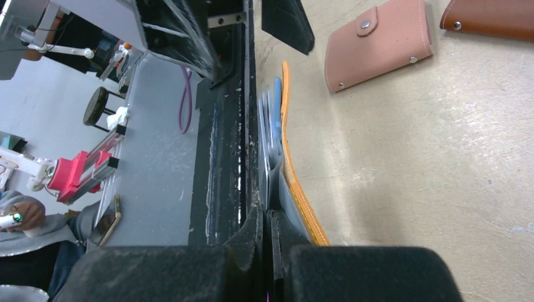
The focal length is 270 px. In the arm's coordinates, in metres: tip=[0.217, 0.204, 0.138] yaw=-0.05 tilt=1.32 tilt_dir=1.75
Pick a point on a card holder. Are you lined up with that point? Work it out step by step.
Card holder: pixel (381, 42)
Going straight down, the gripper lands at: (370, 249)
Offset right in the picture: about 0.060 m
Offset up in the picture: about 0.182 m
Picture right, in the arm's axes = (cos(yaw), sin(yaw)) = (cos(-0.05), sin(-0.05)) = (0.999, -0.050)
Picture up, in the arm's axes = (-sin(yaw), cos(yaw)) = (0.050, 0.999)
Move = offset right * picture right + offset up * picture up = 0.060 * (0.999, -0.050) + 0.182 * (0.050, 0.999) = (0.069, 0.179) m
Target = tip + move = (0.217, 0.204) + (0.069, 0.179) = (0.286, 0.383) m
Length of the move = sqrt(0.069^2 + 0.179^2) = 0.192 m
Lined up (within 0.02 m)? 0.192 >= 0.02, so no
